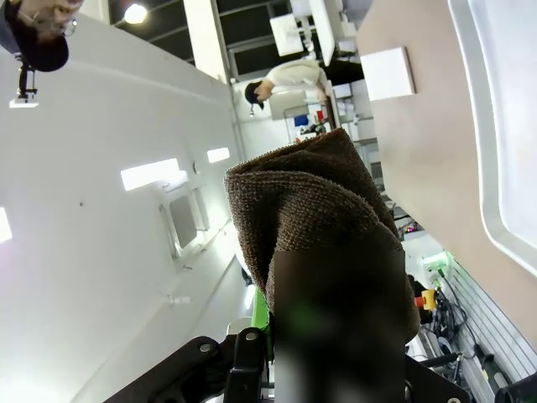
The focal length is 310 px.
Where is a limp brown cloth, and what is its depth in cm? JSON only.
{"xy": [306, 196], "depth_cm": 11.1}
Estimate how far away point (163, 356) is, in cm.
235.0
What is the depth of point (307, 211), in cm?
11.1
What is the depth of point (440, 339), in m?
0.859
